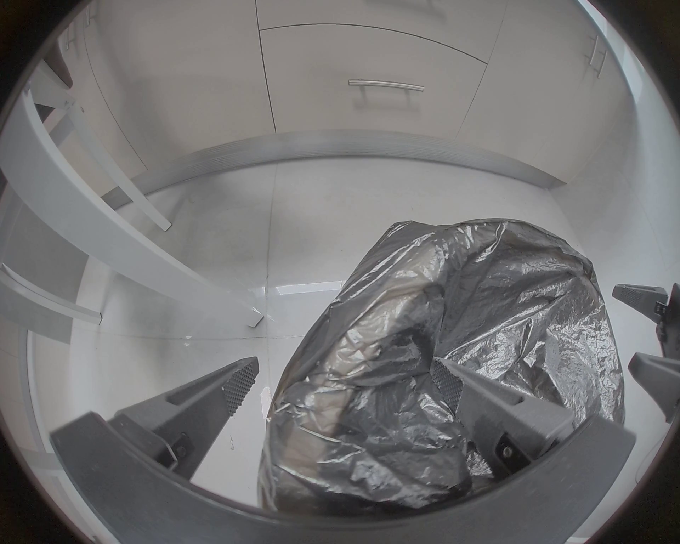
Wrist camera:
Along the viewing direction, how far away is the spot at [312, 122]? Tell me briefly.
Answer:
The depth is 33.2 cm.
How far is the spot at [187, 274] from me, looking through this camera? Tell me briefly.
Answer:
Depth: 12.6 cm.
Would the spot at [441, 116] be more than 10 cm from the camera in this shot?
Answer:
Yep
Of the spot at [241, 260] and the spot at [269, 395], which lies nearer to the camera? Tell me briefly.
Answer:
The spot at [269, 395], it seems.
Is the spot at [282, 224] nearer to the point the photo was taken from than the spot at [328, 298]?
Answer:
Nope
